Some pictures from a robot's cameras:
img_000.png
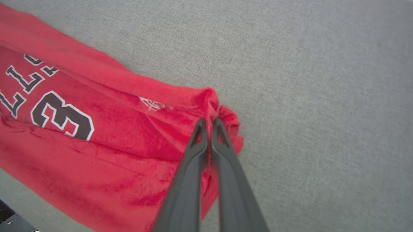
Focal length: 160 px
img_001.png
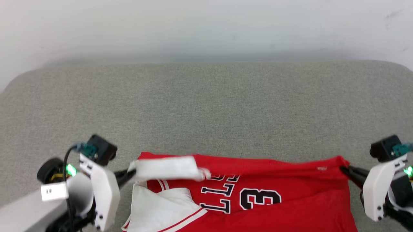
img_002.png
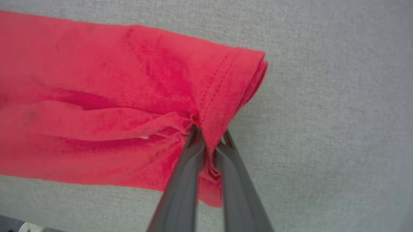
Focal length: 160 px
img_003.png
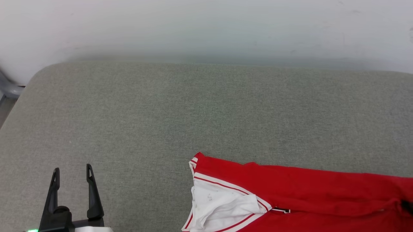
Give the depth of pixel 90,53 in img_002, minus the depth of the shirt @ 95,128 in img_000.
-32 mm.
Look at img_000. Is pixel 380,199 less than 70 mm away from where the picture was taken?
No.
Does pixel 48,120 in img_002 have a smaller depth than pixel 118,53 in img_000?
Yes.
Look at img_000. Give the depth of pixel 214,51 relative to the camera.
185 mm.
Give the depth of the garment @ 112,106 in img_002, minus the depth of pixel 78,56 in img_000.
-43 mm.
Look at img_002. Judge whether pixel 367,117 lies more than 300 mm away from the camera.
No.
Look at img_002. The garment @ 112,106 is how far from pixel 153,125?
42 mm.
